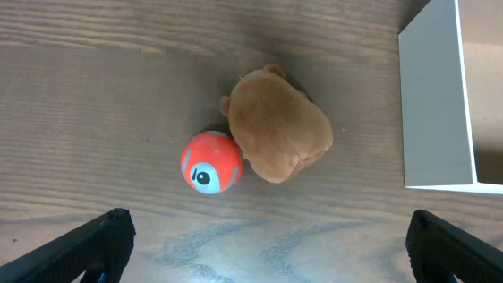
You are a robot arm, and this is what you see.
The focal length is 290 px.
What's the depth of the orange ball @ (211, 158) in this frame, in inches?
I'd say 10.1 in.

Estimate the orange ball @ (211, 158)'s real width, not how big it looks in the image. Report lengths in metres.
It's about 0.054 m across.

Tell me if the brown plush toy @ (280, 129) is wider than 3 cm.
Yep

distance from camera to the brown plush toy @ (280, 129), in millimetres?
It's about 236 mm away.

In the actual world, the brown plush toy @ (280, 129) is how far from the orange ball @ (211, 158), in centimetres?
About 6.8 cm apart.

